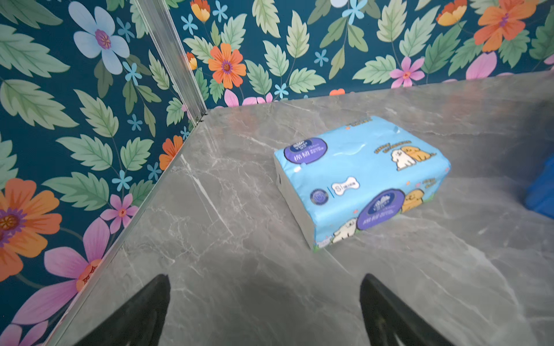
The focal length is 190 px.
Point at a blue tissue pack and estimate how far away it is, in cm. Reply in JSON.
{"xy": [359, 176], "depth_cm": 17.5}
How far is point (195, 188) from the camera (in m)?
0.295
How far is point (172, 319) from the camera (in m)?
0.175
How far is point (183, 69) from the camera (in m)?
0.450
